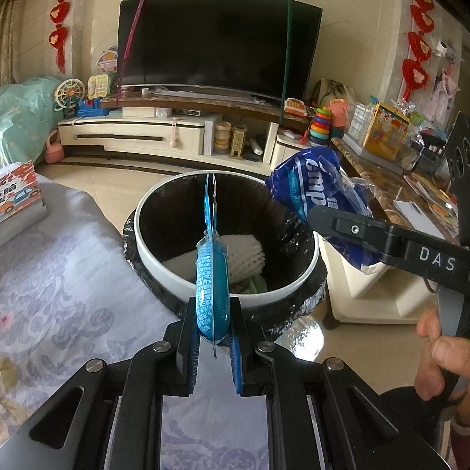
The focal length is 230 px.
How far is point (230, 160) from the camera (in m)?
1.177
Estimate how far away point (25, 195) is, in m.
0.234
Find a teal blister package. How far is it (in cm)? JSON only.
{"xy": [213, 320], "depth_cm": 9.6}
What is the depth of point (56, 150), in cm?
116.6
